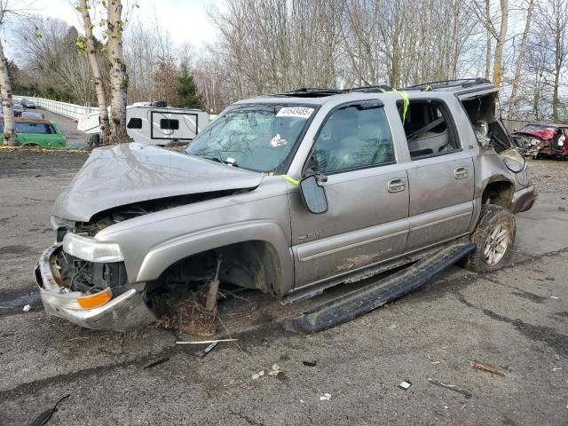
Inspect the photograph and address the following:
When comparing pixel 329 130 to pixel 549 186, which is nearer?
pixel 329 130

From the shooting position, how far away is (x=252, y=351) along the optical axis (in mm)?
3129

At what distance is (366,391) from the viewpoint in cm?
273

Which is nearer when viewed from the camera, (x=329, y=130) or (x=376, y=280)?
(x=329, y=130)

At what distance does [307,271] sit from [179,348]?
1.07m

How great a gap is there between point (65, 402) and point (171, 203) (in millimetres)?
1311

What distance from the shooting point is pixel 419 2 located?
62.2 feet

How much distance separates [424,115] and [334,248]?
200 cm

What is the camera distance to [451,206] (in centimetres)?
426

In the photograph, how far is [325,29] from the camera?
19.6 meters

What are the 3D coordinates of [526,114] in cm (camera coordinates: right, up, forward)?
(1880, 760, 3428)

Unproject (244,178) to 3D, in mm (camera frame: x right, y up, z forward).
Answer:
(-272, 235, 3047)

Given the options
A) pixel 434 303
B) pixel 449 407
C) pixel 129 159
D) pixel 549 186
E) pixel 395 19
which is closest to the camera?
pixel 449 407

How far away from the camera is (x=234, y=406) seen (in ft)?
8.37

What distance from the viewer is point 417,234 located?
4.02 meters

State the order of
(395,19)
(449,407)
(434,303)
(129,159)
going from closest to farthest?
1. (449,407)
2. (129,159)
3. (434,303)
4. (395,19)

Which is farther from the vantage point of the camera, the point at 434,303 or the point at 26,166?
the point at 26,166

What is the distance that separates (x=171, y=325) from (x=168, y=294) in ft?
0.78

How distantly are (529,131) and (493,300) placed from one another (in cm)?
1751

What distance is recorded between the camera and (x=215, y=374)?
285cm

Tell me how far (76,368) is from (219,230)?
4.20 feet

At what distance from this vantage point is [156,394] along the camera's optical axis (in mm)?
2627

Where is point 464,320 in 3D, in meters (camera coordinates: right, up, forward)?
(1.52, -0.91, 3.73)
